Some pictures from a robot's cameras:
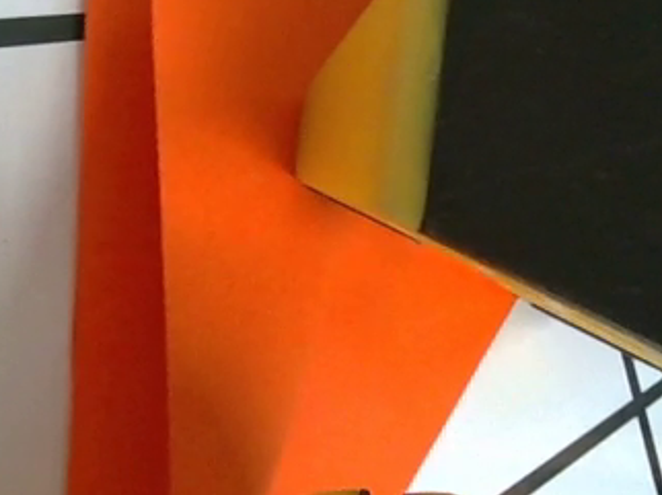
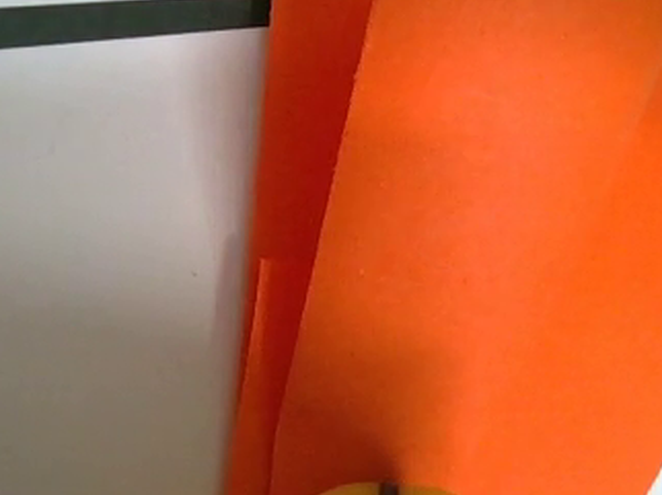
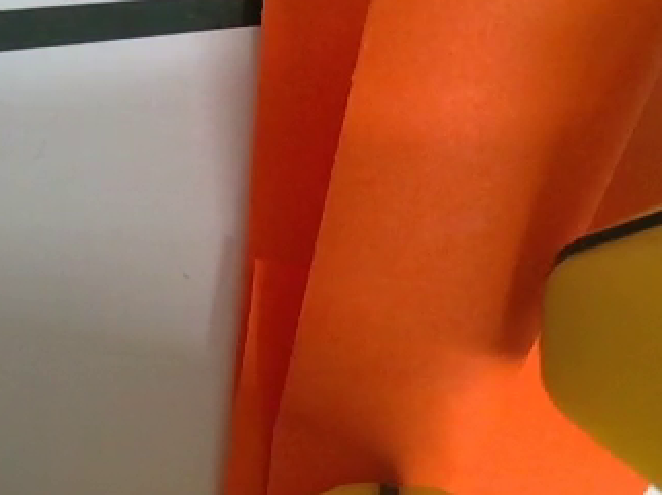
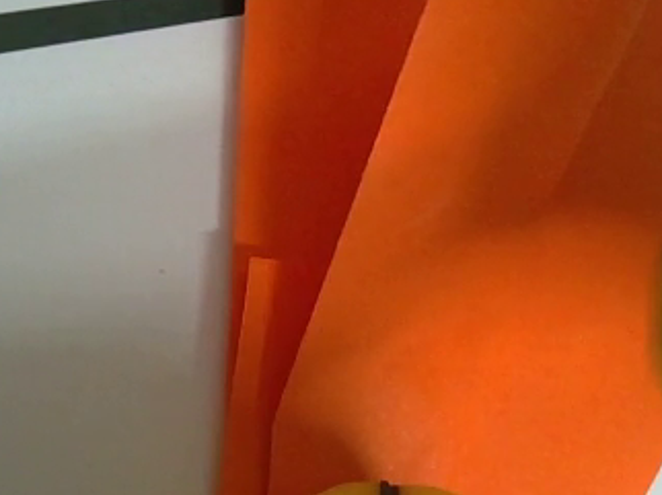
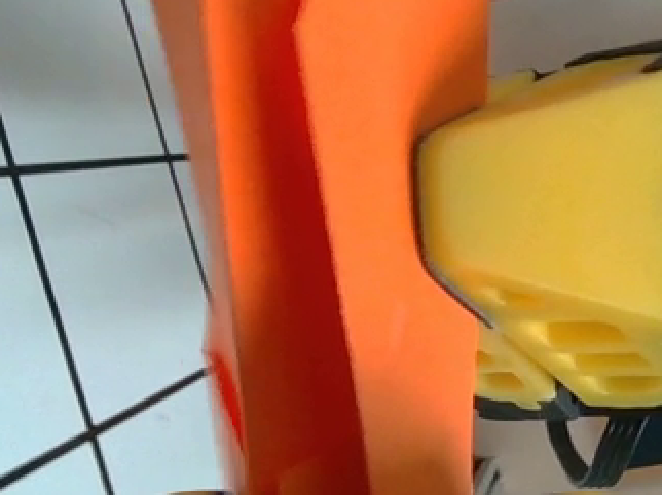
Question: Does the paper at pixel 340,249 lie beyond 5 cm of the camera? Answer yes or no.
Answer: Yes.

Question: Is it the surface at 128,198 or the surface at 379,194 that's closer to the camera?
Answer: The surface at 379,194.

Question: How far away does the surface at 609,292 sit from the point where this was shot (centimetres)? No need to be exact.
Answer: 9 cm.

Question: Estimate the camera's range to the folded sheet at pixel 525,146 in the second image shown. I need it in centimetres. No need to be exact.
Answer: 9 cm.

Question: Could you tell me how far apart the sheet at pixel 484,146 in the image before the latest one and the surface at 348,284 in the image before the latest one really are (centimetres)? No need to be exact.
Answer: 2 cm.

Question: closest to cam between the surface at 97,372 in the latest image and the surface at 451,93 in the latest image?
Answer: The surface at 451,93 in the latest image.

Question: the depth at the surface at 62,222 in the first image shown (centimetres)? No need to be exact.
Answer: 11 cm.

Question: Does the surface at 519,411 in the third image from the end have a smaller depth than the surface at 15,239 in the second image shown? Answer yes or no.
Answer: No.

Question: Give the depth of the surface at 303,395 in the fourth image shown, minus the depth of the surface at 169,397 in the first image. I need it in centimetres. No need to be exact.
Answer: -3 cm.

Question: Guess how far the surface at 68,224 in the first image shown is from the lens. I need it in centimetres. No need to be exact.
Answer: 11 cm.

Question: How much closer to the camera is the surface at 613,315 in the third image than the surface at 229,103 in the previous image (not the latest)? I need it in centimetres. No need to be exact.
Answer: 2 cm.

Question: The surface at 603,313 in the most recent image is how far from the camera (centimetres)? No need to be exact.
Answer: 9 cm.

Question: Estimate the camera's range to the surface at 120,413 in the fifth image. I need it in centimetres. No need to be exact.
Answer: 32 cm.

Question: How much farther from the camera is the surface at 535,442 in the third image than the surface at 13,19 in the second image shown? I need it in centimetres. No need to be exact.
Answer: 2 cm.

